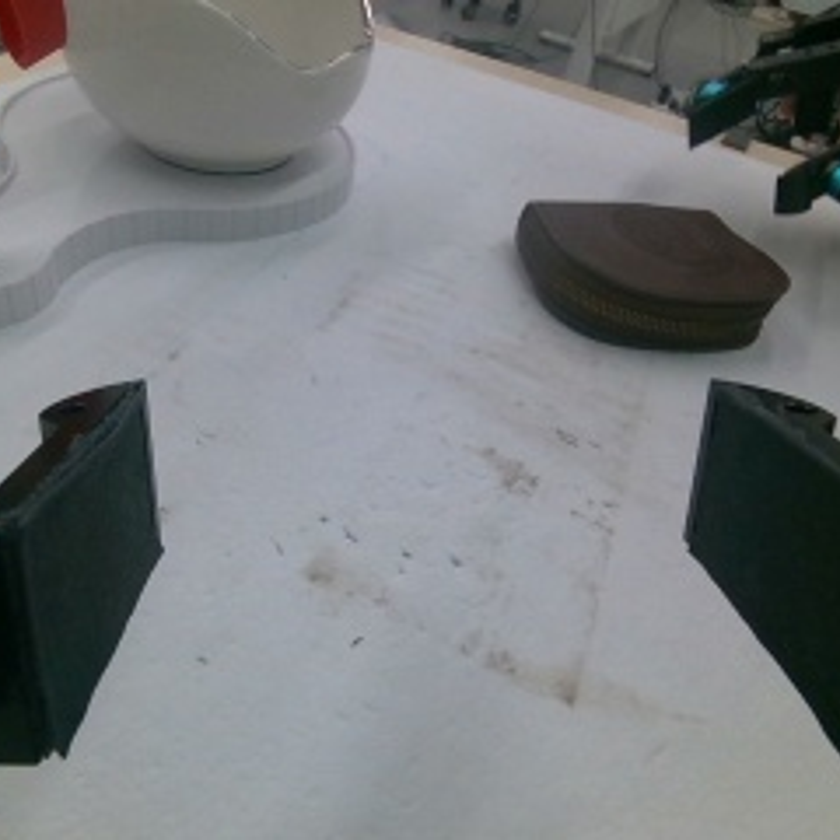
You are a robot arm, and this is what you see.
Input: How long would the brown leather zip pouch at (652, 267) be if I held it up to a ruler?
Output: Around 11.2 centimeters
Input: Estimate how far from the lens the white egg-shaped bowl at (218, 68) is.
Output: Around 28.4 centimeters
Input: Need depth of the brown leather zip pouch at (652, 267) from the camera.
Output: Around 31.1 centimeters
